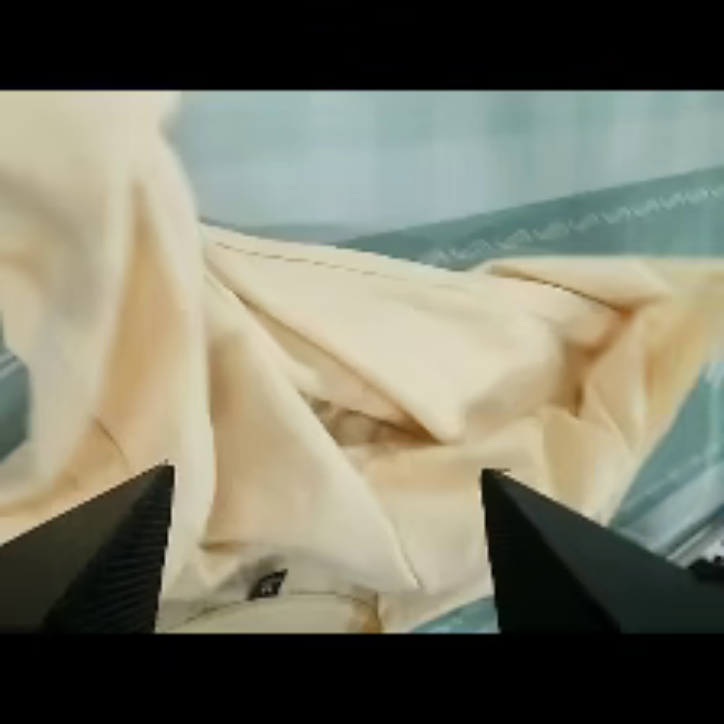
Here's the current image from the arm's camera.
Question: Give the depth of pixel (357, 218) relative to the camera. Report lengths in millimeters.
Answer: Around 360 millimeters.

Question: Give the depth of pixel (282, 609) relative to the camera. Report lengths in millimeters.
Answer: Around 373 millimeters.

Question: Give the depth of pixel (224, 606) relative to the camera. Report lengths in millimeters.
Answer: Around 354 millimeters.

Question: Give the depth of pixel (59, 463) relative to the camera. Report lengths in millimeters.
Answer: Around 290 millimeters.

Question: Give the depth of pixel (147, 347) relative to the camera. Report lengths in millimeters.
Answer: Around 304 millimeters.

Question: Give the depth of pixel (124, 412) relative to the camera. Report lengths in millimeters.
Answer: Around 303 millimeters.

